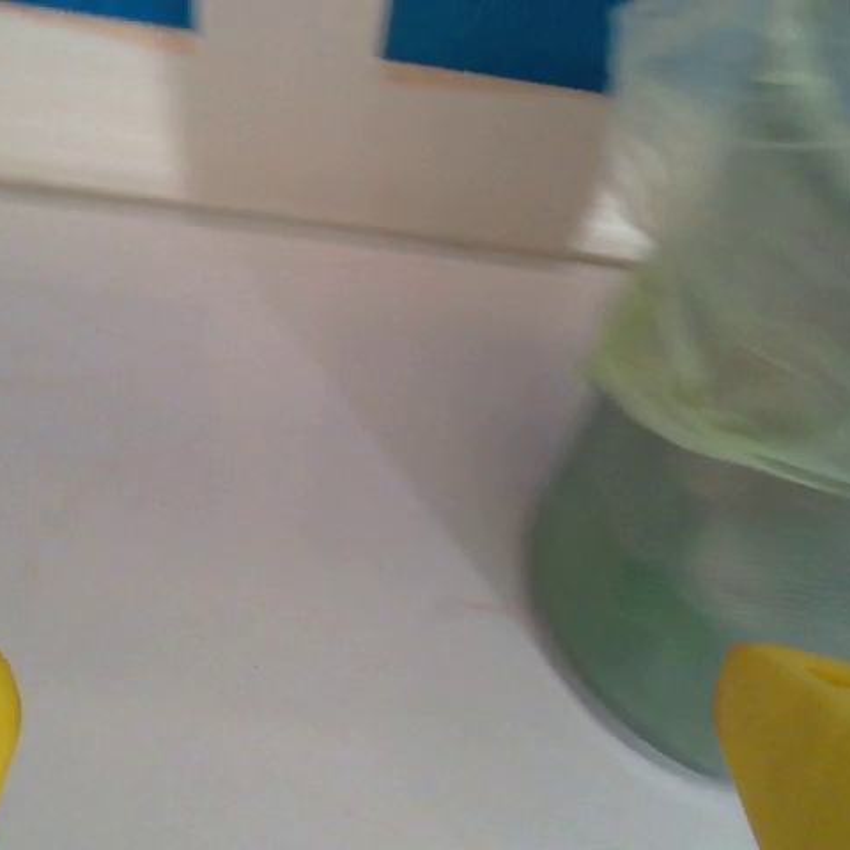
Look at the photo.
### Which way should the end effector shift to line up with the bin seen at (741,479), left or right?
Looks like right.

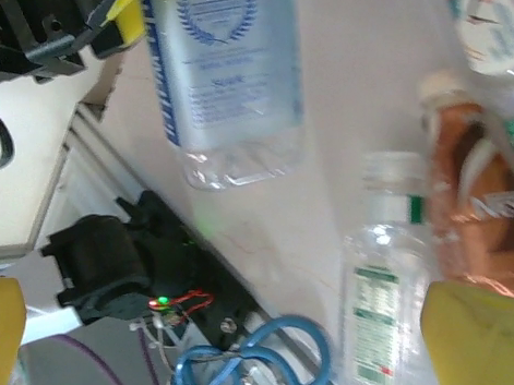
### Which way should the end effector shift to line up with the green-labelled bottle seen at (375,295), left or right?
Looks like right.

